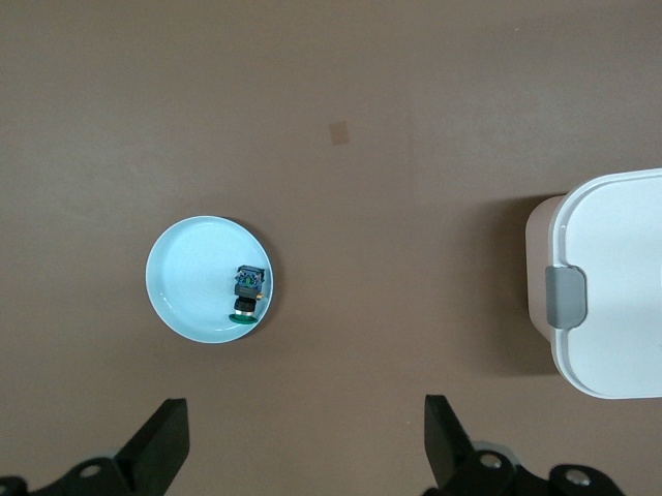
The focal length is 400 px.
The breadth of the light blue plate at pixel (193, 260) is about 7.2 inches.
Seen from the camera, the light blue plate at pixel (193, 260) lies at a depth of 22.9 inches.
